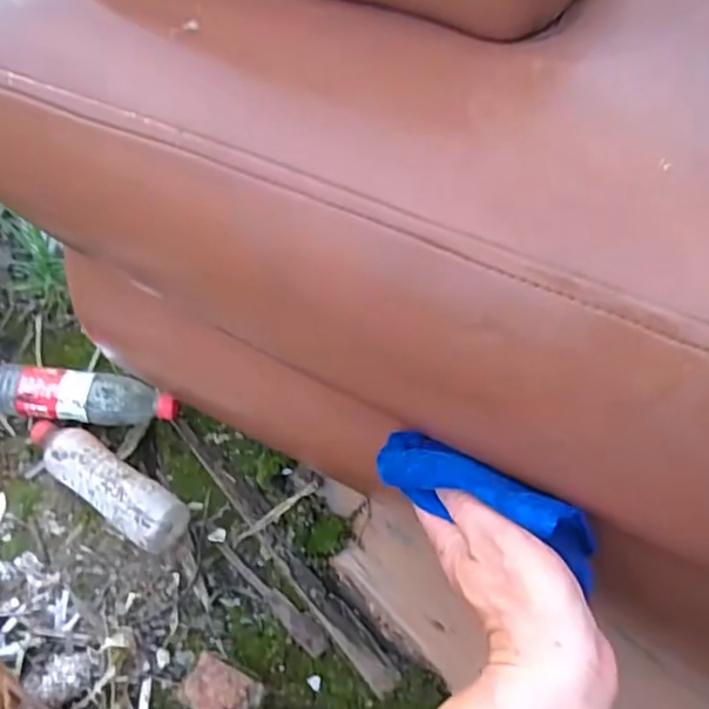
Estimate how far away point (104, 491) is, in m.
0.73
